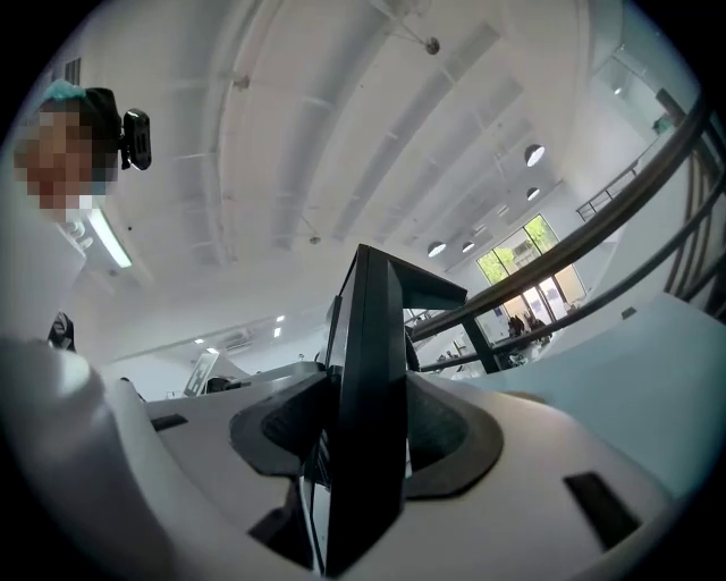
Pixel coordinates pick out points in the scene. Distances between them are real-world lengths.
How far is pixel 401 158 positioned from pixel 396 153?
23.8cm

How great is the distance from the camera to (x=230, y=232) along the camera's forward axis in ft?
7.800

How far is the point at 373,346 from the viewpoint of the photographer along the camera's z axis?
9.3 cm

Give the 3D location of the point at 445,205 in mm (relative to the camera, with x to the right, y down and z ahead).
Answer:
(2356, -2442, 4489)

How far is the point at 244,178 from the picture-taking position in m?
1.862

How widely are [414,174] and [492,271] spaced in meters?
4.771

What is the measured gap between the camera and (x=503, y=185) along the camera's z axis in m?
3.953

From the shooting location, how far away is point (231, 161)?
4.974ft

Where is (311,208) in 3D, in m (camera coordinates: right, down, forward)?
(-1.054, -1.581, 3.093)

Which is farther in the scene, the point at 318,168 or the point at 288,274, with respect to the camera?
the point at 288,274

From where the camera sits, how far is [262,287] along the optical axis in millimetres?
3127

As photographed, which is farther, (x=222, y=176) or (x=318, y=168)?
(x=318, y=168)

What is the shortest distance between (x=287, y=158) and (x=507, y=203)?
21.698 feet

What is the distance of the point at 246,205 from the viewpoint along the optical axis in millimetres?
2260

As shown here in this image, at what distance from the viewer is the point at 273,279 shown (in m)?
3.309

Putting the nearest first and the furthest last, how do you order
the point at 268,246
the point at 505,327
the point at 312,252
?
the point at 268,246, the point at 312,252, the point at 505,327

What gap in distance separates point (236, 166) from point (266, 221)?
47.40 inches

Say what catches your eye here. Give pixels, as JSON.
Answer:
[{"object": "telephone", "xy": [371, 373]}]
